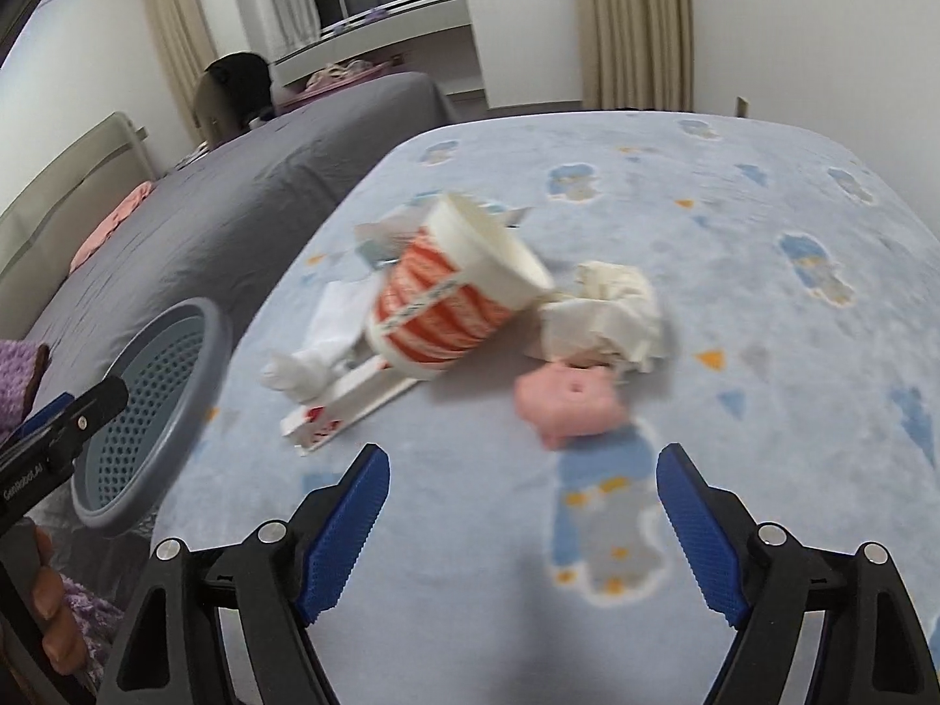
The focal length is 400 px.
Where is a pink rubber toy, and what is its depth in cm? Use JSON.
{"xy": [566, 403], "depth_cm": 17.0}
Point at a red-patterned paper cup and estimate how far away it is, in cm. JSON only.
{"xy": [464, 276], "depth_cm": 16.6}
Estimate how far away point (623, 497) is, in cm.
16.6
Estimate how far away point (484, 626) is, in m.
0.136
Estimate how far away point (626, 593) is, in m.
0.138
